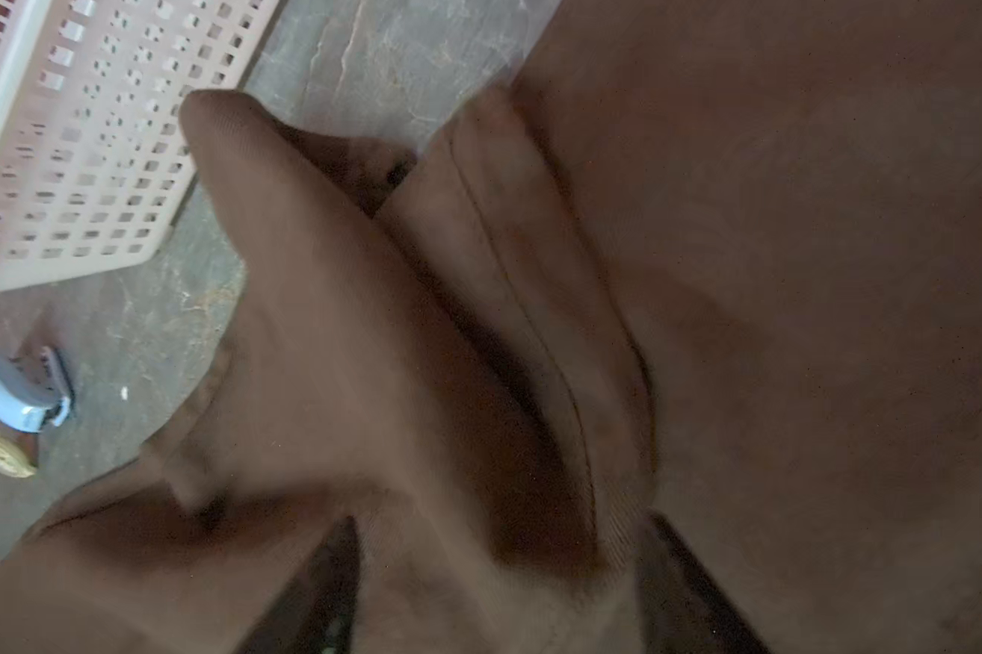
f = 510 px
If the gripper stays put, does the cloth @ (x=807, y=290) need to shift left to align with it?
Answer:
Yep
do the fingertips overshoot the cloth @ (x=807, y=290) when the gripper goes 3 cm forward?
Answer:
Nope
